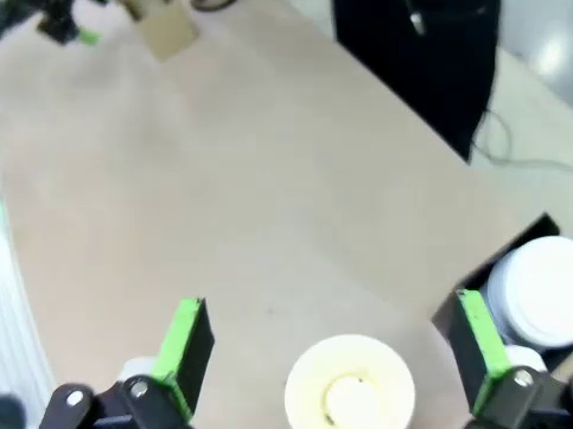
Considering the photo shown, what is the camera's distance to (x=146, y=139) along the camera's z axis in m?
0.617

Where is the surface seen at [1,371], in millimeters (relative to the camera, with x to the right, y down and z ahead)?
(-531, 294, 644)

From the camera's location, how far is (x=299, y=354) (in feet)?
1.501

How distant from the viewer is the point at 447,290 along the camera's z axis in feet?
1.508

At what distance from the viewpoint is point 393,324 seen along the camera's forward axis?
0.455 metres

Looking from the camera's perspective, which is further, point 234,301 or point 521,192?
point 521,192

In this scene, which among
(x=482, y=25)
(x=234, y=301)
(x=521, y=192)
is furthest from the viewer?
(x=521, y=192)

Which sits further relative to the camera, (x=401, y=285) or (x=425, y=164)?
(x=425, y=164)

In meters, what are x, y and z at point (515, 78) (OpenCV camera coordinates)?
(1.008, -0.598, 1.659)

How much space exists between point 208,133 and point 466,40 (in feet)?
1.394

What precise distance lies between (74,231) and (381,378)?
18.69 inches

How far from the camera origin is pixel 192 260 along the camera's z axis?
0.525m

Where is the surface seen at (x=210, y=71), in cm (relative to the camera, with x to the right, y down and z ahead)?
(-12.2, -22.4, 65.2)

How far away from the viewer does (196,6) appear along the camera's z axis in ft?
2.364

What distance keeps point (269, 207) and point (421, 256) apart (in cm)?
19.4

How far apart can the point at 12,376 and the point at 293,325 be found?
561 mm

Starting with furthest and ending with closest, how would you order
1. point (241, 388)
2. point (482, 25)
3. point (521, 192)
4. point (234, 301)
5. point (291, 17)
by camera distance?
point (521, 192) → point (291, 17) → point (482, 25) → point (234, 301) → point (241, 388)

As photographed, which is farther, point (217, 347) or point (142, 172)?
point (142, 172)

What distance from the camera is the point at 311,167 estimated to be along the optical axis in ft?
1.811

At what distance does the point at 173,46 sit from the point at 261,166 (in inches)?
11.53

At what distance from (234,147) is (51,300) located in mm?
335

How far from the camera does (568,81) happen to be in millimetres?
1613

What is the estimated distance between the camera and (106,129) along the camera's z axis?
2.095 feet
